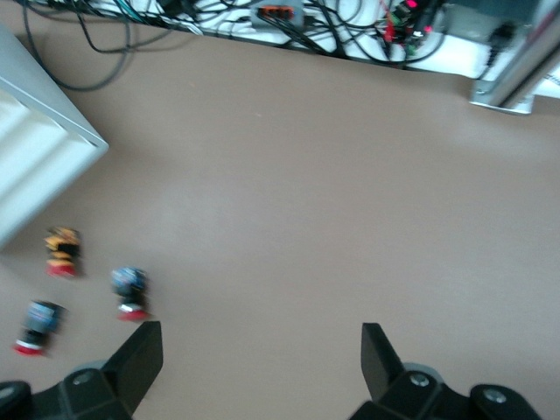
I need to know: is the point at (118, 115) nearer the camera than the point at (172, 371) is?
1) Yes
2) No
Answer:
2
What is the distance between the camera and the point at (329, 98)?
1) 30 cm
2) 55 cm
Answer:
2
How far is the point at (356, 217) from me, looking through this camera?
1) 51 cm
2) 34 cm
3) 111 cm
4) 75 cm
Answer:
1
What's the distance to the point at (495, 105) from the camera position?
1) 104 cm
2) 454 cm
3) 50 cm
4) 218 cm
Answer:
3
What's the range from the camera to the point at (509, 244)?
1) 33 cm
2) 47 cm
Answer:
2
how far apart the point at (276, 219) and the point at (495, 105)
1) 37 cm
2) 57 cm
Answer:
1
